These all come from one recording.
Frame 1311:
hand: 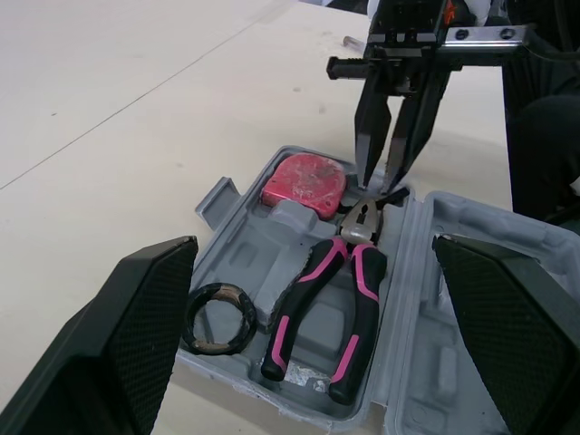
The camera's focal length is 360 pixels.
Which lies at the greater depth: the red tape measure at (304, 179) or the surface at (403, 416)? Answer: The red tape measure at (304, 179) is the farther one.
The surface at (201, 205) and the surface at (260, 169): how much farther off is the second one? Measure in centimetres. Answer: The surface at (260, 169) is farther by 9.3 centimetres.
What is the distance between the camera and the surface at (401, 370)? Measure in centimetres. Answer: 18.8 centimetres or so.
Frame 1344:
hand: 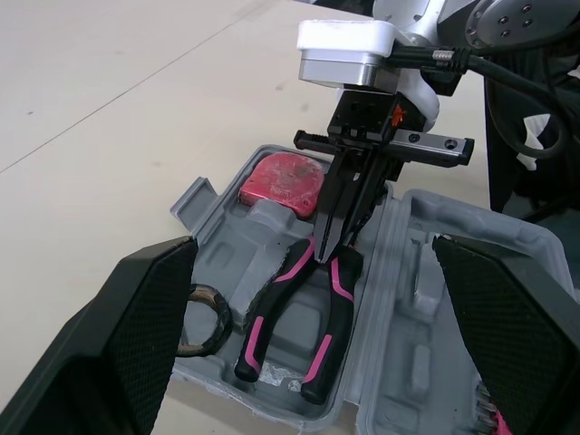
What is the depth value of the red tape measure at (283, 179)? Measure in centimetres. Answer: It's 28.4 centimetres away.
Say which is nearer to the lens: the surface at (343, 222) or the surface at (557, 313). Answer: The surface at (557, 313) is closer to the camera.
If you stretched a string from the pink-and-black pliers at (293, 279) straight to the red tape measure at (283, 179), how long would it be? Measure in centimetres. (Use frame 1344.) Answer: Close to 9.5 centimetres.
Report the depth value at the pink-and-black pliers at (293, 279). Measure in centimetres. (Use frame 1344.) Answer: Roughly 21.8 centimetres.
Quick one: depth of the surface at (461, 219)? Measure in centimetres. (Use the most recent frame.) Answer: Estimated at 27.8 centimetres.
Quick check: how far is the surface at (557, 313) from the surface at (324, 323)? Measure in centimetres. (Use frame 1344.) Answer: They're about 16.3 centimetres apart.
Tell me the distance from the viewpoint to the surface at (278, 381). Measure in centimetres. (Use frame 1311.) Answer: It's 18.3 centimetres away.
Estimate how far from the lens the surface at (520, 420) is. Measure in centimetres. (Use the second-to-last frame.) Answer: About 6.6 centimetres from the camera.
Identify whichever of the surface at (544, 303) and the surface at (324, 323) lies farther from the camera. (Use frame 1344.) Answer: It would be the surface at (324, 323).
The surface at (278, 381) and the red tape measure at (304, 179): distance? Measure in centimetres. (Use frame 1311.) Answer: approx 15.5 centimetres
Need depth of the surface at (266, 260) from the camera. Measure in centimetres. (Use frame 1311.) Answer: It's about 24.1 centimetres away.
